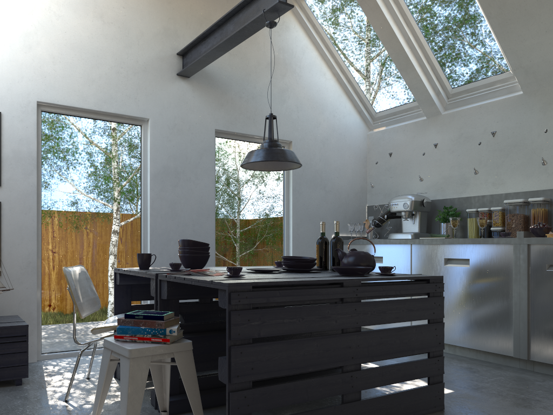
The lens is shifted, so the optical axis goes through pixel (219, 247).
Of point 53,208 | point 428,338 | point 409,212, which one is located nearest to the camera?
point 428,338

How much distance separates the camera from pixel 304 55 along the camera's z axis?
208 inches

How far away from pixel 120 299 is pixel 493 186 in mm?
3603

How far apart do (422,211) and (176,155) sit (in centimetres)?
258

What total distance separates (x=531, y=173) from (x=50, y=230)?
423 cm

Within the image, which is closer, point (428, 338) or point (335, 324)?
point (335, 324)

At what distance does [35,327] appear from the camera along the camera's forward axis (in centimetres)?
385

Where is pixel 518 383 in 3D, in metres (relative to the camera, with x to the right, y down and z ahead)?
(2.13, 0.97, 3.38)

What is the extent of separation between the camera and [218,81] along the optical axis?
15.5 feet

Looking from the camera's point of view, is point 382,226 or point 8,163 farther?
point 382,226

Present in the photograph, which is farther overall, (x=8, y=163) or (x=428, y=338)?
(x=8, y=163)

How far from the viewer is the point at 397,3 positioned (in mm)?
4467

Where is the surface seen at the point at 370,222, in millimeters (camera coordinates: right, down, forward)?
(1814, -297, 5625)

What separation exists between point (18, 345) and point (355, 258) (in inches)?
90.4

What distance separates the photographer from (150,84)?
14.3ft

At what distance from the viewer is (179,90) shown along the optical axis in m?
4.50

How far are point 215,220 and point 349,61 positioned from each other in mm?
2455

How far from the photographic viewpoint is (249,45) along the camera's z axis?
490 centimetres

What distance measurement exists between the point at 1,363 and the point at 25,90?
2144 millimetres

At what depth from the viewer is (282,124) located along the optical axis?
16.8ft

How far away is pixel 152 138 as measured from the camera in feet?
14.3

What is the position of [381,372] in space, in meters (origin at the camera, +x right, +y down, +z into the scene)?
(0.87, 0.66, 2.53)

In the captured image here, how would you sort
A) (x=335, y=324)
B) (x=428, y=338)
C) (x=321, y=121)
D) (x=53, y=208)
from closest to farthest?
(x=335, y=324), (x=428, y=338), (x=53, y=208), (x=321, y=121)
